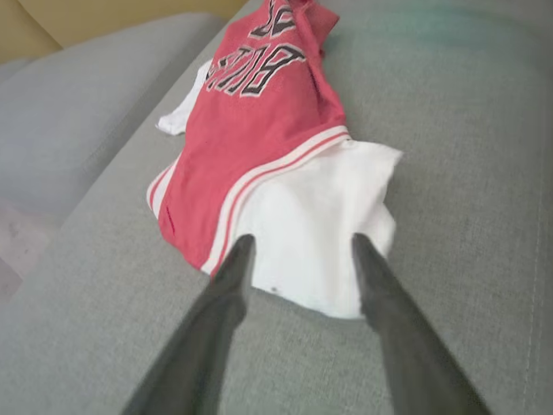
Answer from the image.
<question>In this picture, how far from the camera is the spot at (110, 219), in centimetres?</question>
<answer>33.6 cm</answer>
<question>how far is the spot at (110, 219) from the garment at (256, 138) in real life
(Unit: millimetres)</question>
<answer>218 mm</answer>
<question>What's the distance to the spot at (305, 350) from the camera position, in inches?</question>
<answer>6.5 in</answer>
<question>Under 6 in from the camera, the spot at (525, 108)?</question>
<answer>no</answer>
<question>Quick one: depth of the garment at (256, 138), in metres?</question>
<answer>0.223 m</answer>
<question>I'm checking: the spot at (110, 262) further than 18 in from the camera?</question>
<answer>no</answer>
